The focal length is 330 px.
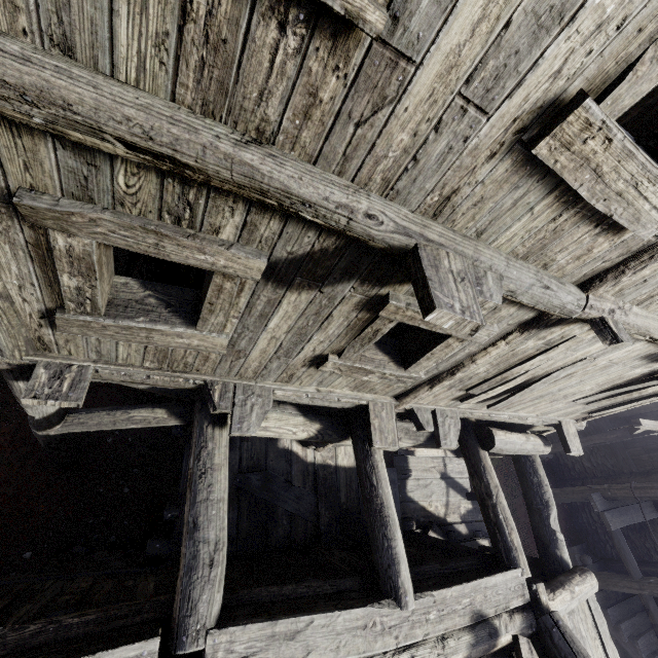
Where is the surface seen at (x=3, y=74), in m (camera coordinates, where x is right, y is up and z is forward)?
(-1.23, 0.96, 1.25)

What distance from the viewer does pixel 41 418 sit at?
438 cm

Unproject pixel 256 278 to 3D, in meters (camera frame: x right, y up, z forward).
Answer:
(-0.52, 0.37, 2.38)

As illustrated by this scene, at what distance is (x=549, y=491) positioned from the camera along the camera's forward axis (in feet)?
22.1

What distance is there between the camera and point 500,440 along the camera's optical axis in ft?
18.0

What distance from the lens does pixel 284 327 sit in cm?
312

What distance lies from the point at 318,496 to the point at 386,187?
642 cm

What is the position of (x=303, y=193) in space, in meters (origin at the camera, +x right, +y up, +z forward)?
(-0.14, 0.73, 1.78)

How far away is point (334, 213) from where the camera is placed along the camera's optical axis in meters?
1.89

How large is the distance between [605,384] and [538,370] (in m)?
1.72

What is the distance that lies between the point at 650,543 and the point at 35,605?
15662mm

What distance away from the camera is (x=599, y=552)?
1161cm

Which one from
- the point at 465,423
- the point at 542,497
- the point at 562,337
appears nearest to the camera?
the point at 562,337

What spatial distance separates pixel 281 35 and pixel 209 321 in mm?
2070

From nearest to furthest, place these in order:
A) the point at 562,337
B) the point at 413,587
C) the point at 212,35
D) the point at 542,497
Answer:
the point at 212,35
the point at 562,337
the point at 413,587
the point at 542,497

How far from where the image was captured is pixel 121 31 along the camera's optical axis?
4.20ft

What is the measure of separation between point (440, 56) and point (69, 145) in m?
1.78

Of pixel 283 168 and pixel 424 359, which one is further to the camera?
pixel 424 359

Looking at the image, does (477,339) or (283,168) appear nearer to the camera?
(283,168)

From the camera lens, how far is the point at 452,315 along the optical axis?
194 cm

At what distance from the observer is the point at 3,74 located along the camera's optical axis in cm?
125

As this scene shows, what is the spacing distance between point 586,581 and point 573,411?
282 cm

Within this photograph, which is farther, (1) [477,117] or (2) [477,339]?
(2) [477,339]
